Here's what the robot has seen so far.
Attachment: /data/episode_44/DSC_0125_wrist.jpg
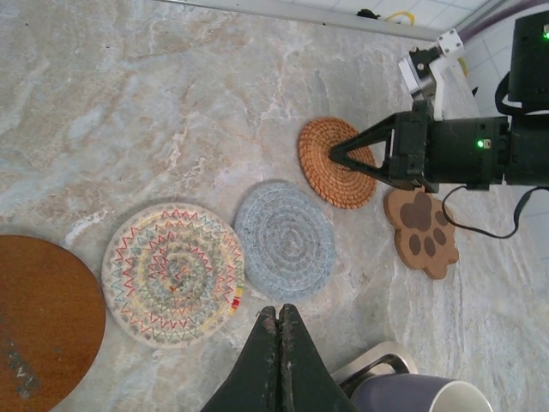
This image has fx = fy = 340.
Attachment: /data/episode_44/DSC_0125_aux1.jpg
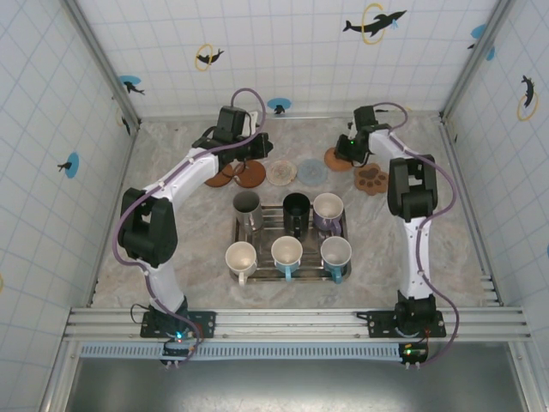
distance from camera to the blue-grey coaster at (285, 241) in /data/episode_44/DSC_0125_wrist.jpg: 30.3 centimeters
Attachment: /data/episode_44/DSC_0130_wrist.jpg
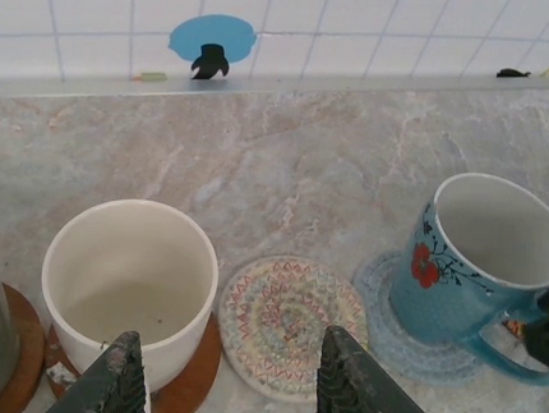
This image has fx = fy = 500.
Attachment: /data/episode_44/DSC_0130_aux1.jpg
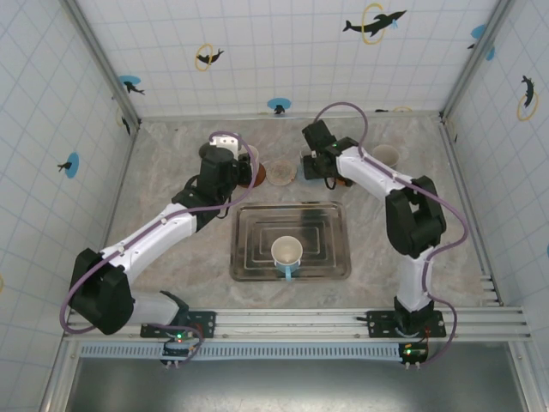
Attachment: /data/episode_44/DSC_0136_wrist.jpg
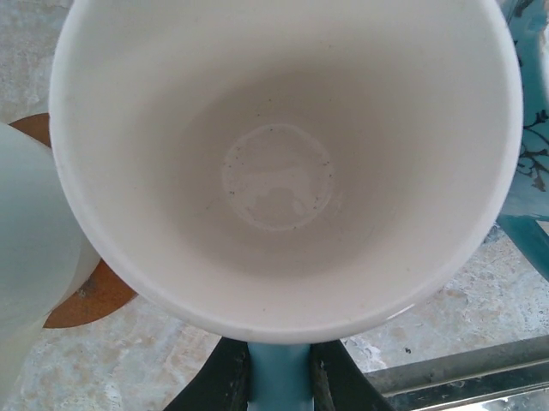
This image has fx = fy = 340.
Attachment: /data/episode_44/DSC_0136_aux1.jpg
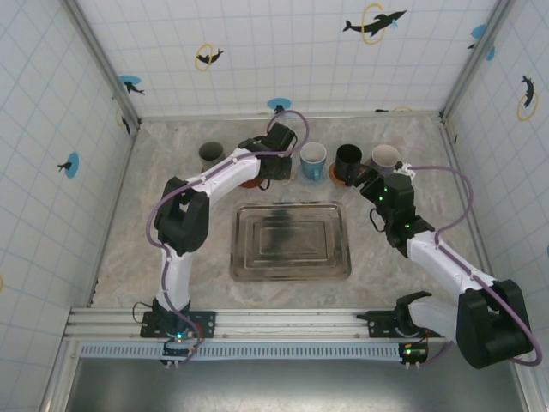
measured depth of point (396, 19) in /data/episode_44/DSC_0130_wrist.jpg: 54.5 centimeters
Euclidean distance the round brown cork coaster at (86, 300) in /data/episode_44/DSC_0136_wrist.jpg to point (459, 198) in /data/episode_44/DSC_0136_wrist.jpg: 17.1 centimeters
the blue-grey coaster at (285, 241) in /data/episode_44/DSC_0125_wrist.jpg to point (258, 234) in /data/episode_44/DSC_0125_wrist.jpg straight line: 2.7 centimeters
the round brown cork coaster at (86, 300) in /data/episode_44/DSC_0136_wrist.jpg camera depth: 16.6 centimeters
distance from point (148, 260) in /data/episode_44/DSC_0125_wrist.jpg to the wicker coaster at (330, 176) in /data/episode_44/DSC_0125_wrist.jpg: 19.9 centimeters
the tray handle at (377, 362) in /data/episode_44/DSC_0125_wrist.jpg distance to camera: 31.6 centimeters
